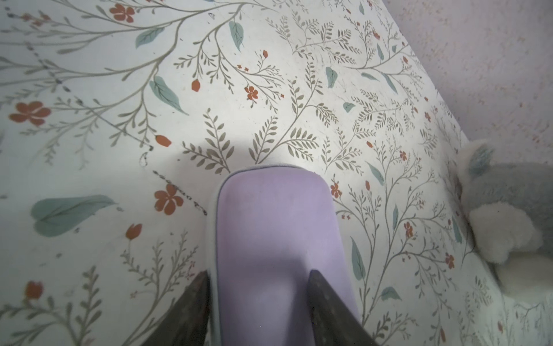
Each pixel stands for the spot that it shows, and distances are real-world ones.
Q1. Can you estimate how far the spot at (x=153, y=102) is from the spot at (x=58, y=169)? Don't use digits.
A1. six centimetres

Q2. Length of the straight line joining the spot at (x=340, y=31) and the lilac sleeve at (x=275, y=228)? Don't use digits.
A2. twenty-eight centimetres

Q3. What's the straight distance from the spot at (x=244, y=111) over to the spot at (x=260, y=288)? Don't use digits.
A3. twelve centimetres

